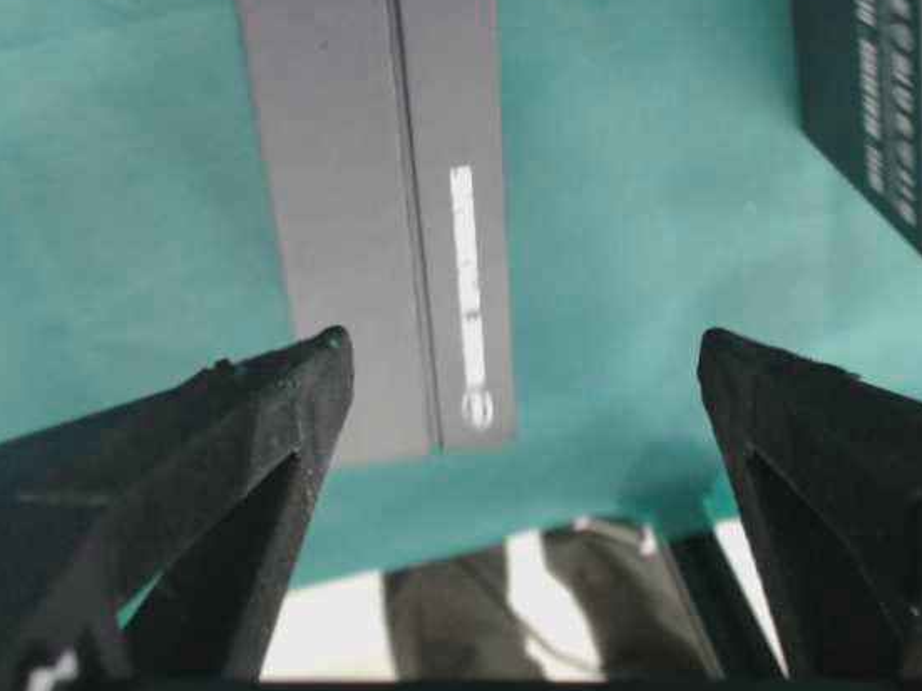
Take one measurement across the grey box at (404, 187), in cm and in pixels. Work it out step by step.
Physical size: about 5.2 cm
Edge pixels: (271, 194), (505, 182)
Apparent size = sqrt((505 - 271)^2 + (194 - 182)^2) = 234 px
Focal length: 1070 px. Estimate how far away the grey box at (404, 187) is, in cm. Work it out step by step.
Distance from the camera = focal length * physical size / apparent size = 1070 * 5.2 / 234 = 23.8 cm
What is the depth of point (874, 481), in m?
0.101
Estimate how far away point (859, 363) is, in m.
0.420
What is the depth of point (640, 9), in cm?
32.5
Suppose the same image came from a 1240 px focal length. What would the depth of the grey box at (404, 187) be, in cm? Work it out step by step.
Distance from the camera = focal length * physical size / apparent size = 1240 * 5.2 / 234 = 27.6 cm
